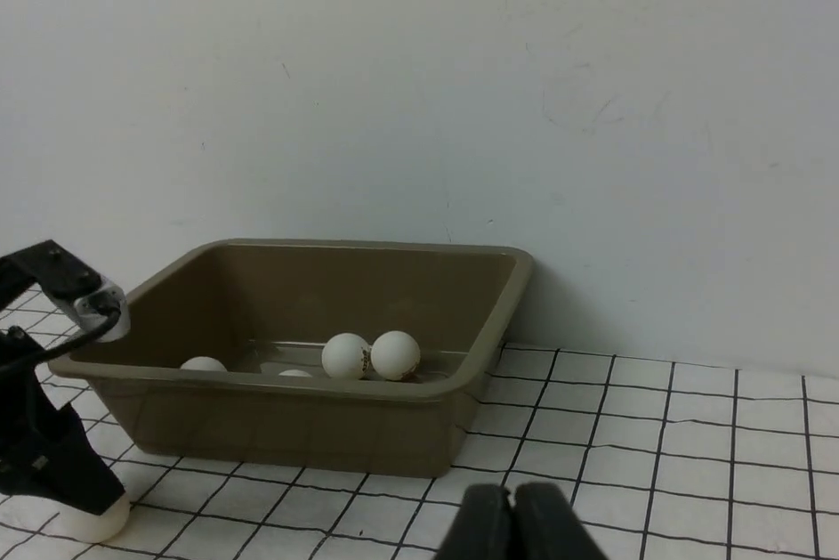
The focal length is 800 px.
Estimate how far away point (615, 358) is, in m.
0.672
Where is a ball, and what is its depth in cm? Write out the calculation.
Location: (395, 353)
Opposite edges: (373, 368), (415, 342)
Size in pixels = √((415 − 373)² + (368 − 342)²) = 49 px
Physical size ≈ 3.9 cm
Distance = focal length × physical size ÷ size in pixels = 800 × 3.9 ÷ 49 = 63.7 cm
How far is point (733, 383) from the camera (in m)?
0.622
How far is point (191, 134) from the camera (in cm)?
72.5
